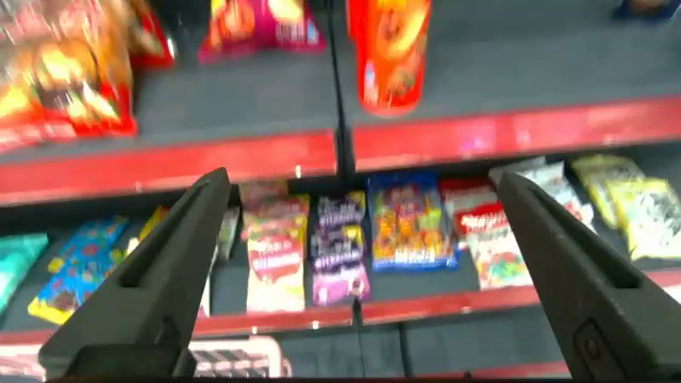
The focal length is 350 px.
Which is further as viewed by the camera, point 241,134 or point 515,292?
point 515,292

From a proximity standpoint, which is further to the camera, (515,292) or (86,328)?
(515,292)

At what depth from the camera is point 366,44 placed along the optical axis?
12.07 inches

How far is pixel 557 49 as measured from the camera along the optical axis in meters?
0.39

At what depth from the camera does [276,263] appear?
2.230 ft

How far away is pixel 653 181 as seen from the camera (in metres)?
0.76

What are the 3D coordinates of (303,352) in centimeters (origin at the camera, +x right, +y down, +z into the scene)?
(-10.5, 43.7, 98.0)

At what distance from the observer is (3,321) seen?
666 millimetres

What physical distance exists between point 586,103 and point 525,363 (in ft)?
2.87

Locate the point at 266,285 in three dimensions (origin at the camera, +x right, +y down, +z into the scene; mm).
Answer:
(-143, 167, 665)

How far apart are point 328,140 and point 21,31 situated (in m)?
0.35

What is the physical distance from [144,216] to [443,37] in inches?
29.72

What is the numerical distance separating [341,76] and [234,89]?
125 millimetres

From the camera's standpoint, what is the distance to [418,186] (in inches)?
30.39

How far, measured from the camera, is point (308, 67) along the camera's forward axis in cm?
41.6

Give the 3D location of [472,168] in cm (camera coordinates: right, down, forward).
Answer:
(31.6, -7.3, 82.1)

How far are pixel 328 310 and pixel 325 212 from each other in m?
0.22

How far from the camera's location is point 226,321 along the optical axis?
650 mm

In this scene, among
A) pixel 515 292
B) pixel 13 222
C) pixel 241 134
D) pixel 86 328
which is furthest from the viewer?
pixel 13 222

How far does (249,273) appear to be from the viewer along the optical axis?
0.70 meters

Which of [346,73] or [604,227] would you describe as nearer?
[346,73]

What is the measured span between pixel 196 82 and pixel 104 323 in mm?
409

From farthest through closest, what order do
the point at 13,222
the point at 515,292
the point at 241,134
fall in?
the point at 13,222, the point at 515,292, the point at 241,134
